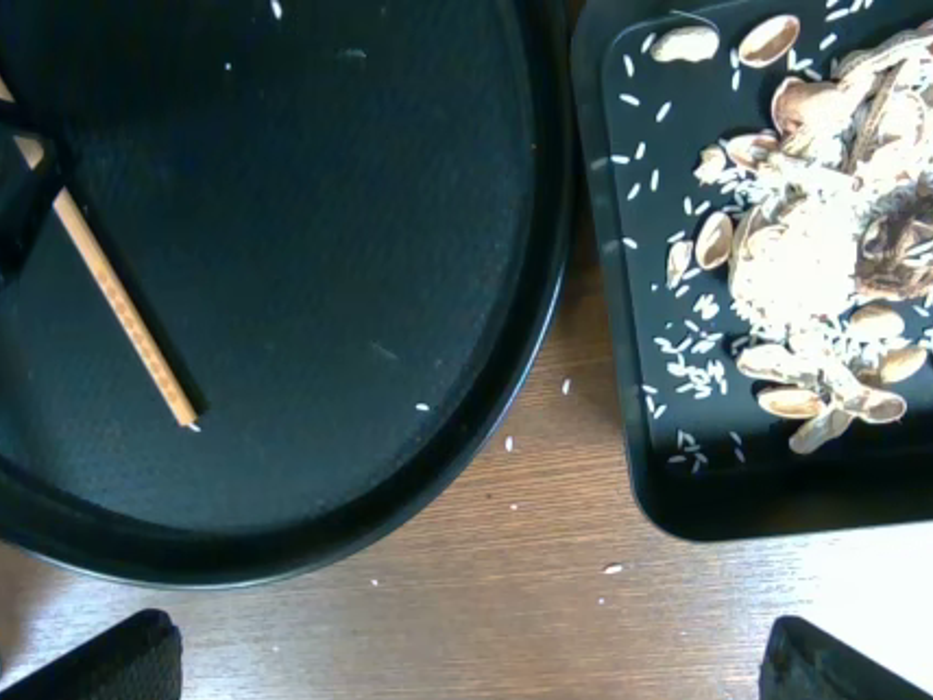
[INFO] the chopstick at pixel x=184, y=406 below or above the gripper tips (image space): above
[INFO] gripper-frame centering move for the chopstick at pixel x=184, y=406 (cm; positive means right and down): (-12.5, 6.3)
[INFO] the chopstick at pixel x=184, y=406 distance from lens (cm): 30.9
